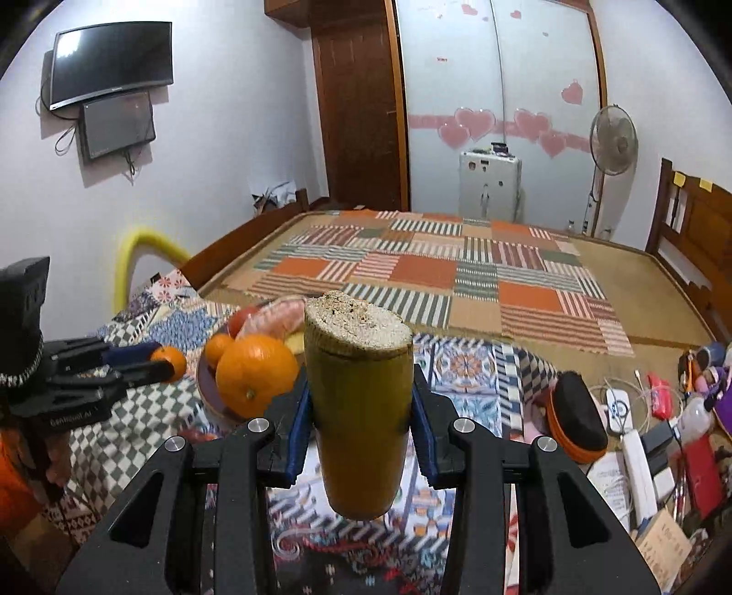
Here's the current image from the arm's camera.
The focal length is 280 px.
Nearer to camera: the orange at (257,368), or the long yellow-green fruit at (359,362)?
The long yellow-green fruit.
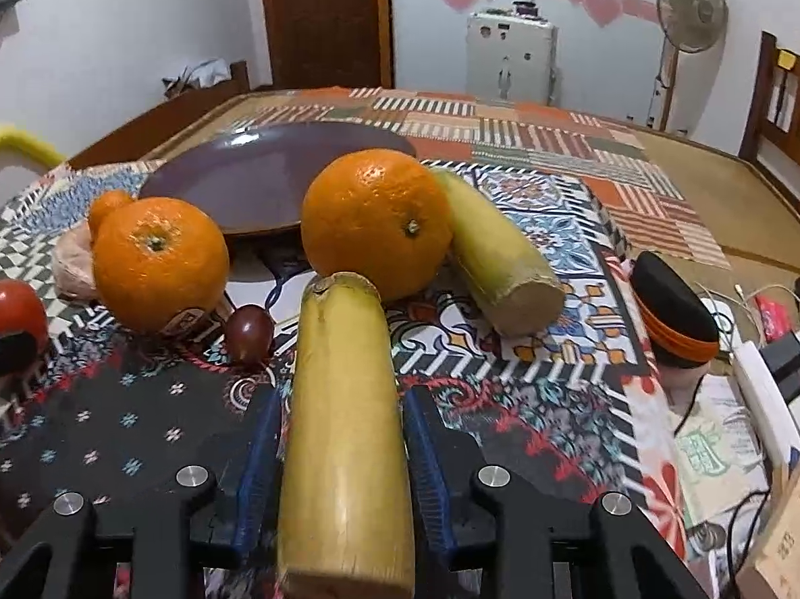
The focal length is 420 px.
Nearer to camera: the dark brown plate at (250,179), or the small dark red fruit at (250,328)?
The small dark red fruit.
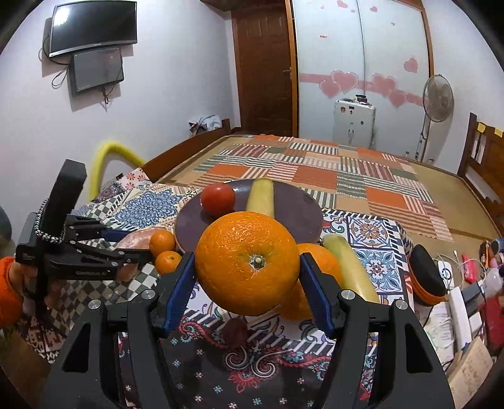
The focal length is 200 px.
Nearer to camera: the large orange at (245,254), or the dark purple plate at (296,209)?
The large orange.
